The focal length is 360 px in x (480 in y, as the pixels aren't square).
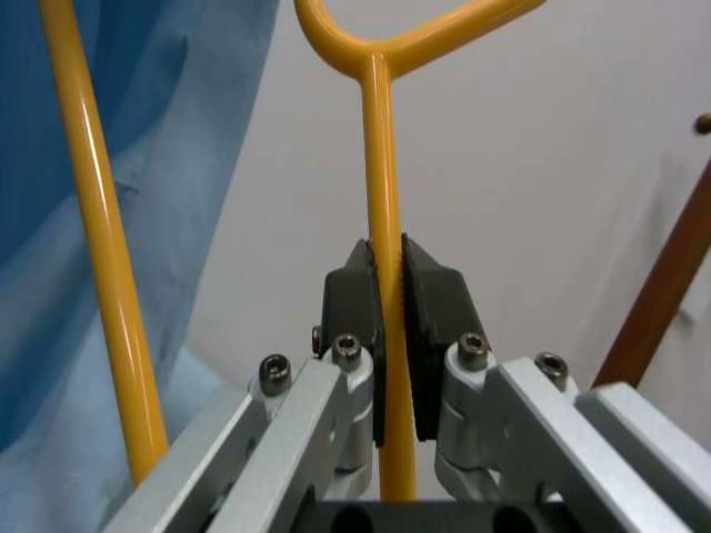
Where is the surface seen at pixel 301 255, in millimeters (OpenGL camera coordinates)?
(-80, 16, -574)

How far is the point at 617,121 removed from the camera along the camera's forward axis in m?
0.602

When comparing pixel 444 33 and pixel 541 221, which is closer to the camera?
pixel 444 33

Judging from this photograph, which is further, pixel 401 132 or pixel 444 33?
pixel 401 132

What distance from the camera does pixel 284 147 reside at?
0.571 meters

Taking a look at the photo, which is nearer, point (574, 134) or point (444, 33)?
point (444, 33)

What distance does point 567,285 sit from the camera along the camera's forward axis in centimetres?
62.8

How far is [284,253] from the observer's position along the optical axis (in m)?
0.571

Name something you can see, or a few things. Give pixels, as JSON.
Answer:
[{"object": "blue cloth", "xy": [157, 143]}]

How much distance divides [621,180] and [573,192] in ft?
0.272

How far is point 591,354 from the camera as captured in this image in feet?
2.086

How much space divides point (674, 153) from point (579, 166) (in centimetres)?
16.2

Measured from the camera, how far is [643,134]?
60.5 centimetres

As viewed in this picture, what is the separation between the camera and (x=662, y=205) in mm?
623

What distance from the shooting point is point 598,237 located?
63.1 cm

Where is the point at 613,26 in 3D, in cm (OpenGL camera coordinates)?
(42.7, 29.8, -58.1)

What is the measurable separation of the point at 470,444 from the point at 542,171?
2.066 feet

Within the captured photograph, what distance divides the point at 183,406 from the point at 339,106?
415mm
